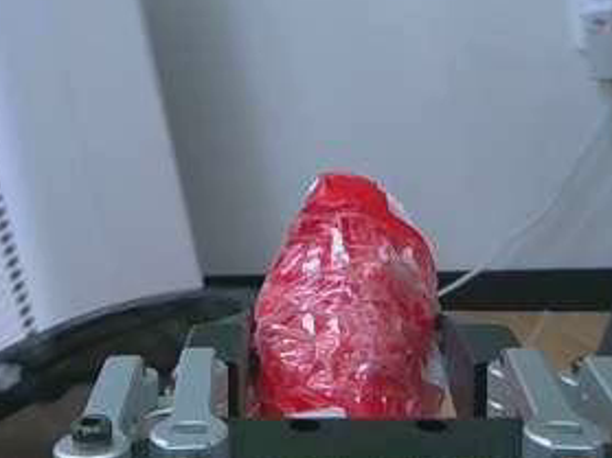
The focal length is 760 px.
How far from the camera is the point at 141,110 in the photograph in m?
0.91

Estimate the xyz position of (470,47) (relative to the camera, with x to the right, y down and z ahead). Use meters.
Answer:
(0.194, -0.216, 0.870)

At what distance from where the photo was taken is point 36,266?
769mm

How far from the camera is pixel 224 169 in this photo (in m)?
1.11

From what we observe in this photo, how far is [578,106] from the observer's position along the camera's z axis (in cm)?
83.7

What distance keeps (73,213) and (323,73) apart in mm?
368

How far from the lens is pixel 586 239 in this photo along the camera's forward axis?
2.922ft

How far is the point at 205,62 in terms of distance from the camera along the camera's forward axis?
1055 millimetres

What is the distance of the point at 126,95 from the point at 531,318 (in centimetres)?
55.3

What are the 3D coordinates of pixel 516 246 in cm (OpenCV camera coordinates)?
(25.8, 1.9, 93.4)

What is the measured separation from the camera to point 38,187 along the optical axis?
0.77m

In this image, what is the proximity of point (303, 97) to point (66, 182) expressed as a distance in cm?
34.4

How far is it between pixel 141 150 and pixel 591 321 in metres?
0.56

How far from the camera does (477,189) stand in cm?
93.1

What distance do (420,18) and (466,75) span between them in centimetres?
8.8

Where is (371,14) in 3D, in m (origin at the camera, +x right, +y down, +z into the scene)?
(0.081, -0.268, 0.911)

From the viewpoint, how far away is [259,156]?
1.07m
